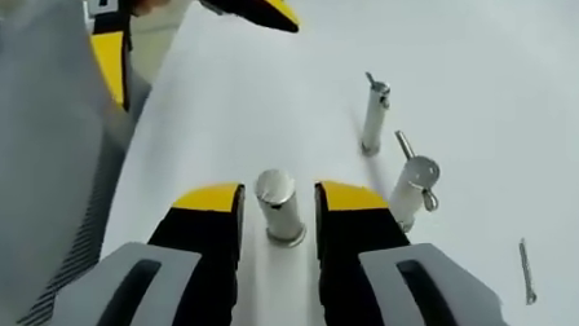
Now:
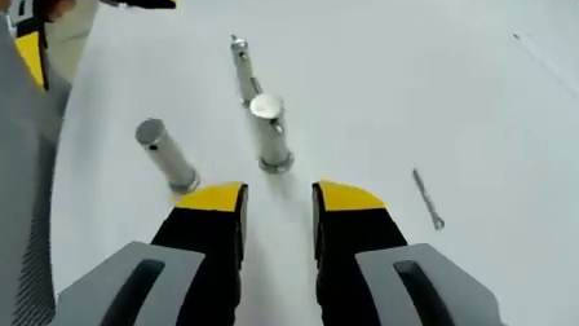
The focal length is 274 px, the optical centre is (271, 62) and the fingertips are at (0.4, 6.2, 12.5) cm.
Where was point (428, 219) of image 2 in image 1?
[522, 292]
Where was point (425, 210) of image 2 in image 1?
[522, 282]
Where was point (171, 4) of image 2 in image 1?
[293, 26]
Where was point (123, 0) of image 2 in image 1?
[230, 10]
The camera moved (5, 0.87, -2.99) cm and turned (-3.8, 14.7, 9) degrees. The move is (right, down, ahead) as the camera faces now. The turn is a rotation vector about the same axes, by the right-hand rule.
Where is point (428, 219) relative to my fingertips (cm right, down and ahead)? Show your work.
Same point in image 1: (522, 292)
Lens distortion: too large to triangulate
Depth ≈ 14.3 cm
Right of the camera ≈ 10.7 cm
Down from the camera ≈ 10.8 cm
Offset = (right, down, depth) - fingertips = (10.7, 10.8, 14.3) - (0.4, 6.2, 12.5) = (10.3, 4.6, 1.8) cm
Would closing now pinch that exact spot? no
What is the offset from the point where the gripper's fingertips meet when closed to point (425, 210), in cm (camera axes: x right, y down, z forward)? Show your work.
Same point in image 1: (522, 282)
Lens distortion: too large to triangulate
Depth ≈ 14.9 cm
Right of the camera ≈ 10.7 cm
Down from the camera ≈ 10.3 cm
Offset = (right, down, depth) - fingertips = (10.7, 10.3, 14.9) - (0.4, 6.2, 12.5) = (10.3, 4.1, 2.4) cm
Would closing now pinch that exact spot? no
